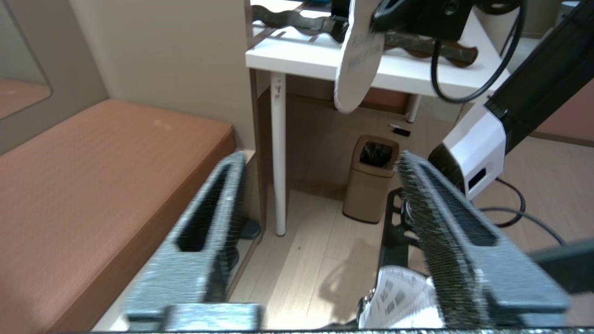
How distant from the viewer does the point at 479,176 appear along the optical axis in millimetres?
460

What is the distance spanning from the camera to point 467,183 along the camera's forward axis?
0.447m

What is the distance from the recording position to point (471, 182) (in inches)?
18.02

